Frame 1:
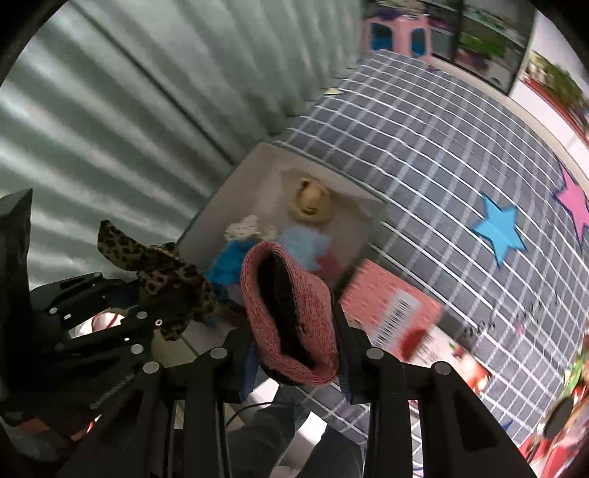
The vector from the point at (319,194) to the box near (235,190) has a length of 12.6 cm.
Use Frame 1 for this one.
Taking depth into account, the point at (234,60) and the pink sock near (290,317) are 90.9 cm apart.
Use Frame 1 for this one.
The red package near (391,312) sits 15.6 cm from the camera.
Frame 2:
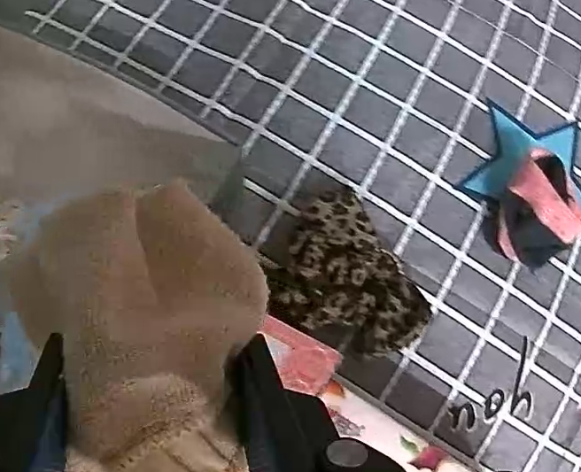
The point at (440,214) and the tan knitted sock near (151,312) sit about 31.1 cm from each other.
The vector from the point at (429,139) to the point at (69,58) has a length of 25.8 cm.
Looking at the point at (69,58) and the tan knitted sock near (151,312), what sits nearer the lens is the tan knitted sock near (151,312).
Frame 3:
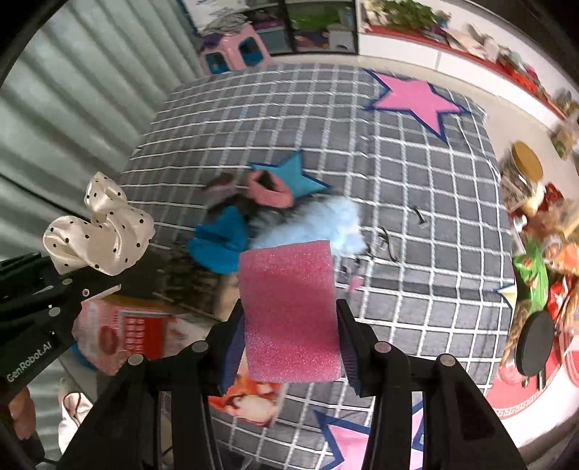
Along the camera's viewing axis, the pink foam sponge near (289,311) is 10.0 cm out.
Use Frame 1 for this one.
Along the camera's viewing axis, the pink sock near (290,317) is 8.9 cm out.
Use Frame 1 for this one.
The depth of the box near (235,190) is 32.4 cm.
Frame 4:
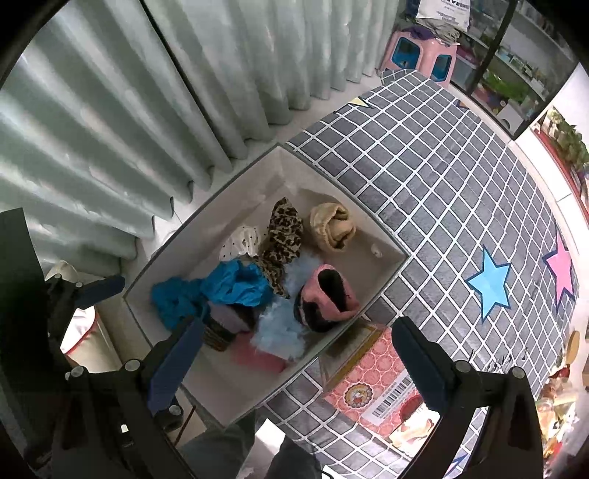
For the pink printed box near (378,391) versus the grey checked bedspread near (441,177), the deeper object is the grey checked bedspread.
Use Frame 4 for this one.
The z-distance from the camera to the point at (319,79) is 88.8 cm.
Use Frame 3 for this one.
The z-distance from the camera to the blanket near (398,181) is 28.0 cm.
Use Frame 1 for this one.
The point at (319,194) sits 28.2 cm from the camera.
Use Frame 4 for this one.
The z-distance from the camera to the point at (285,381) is 19.7 cm.
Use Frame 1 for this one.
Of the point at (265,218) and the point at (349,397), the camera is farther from the point at (265,218).
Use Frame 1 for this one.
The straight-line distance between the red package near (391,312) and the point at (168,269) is 16.9 cm.
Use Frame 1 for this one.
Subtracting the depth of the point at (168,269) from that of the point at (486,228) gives 12.6 cm.
